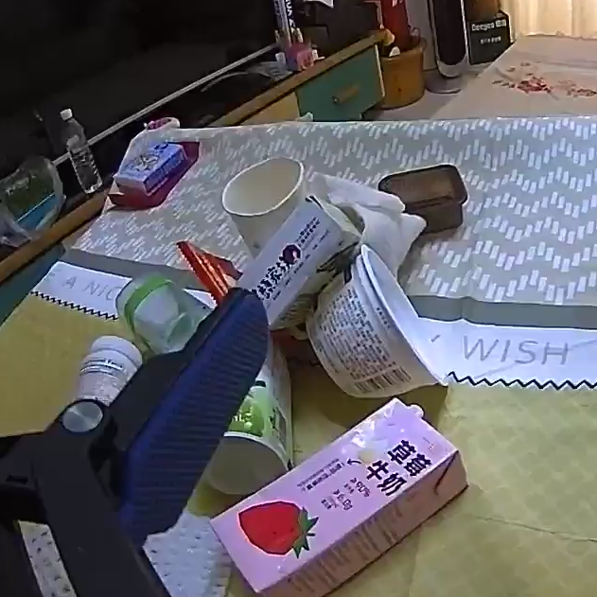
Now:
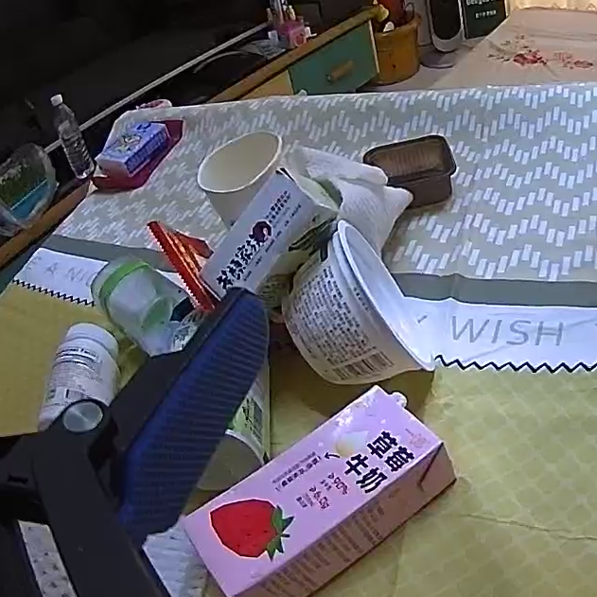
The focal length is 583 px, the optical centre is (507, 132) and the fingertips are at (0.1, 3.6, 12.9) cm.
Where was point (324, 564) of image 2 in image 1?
[346, 562]
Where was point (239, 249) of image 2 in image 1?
[269, 270]
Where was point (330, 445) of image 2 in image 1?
[353, 452]
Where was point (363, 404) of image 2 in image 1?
[384, 415]
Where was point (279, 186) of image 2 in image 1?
[309, 213]
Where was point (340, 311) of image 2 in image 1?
[363, 329]
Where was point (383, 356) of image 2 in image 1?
[402, 371]
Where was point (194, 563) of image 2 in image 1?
[220, 561]
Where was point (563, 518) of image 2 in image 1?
[567, 522]
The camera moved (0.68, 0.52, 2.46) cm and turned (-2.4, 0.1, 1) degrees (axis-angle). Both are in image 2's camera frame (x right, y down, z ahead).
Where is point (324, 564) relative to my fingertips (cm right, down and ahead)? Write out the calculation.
Same point in image 1: (346, 562)
Lens distortion: noticeable, but triangulation still works here
Corrected for the turn = (346, 562) rotated by (2.4, -0.1, -1) degrees = (357, 528)
Parallax in y = 528 - 564 = -36 px
Pixels from centre = 528 - 132 = 396 px
Depth = (focal length * move down - pixels from centre * move ahead) / parallax = (583 * 0.52 - 396 * 2.46) / (-36) = (303.16 - 974.16) / (-36) = -671 / (-36) = 18.6 cm
Right of the camera ~ -7.7 cm
Down from the camera ~ 18.2 cm
Offset = (right, down, depth) - fingertips = (-7.7, 18.2, 18.6) - (0.1, 3.6, 12.9) = (-7.8, 14.6, 5.7) cm
Would closing now pinch that exact spot? no
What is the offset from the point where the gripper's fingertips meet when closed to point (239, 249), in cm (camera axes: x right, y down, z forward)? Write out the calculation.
Same point in image 1: (269, 270)
Lens distortion: too large to triangulate
Depth by eye ~ 25.9 cm
Right of the camera ~ -13.0 cm
Down from the camera ~ 5.7 cm
Offset = (right, down, depth) - fingertips = (-13.0, 5.7, 25.9) - (0.1, 3.6, 12.9) = (-13.1, 2.1, 13.0) cm
Would closing now pinch that exact spot? no
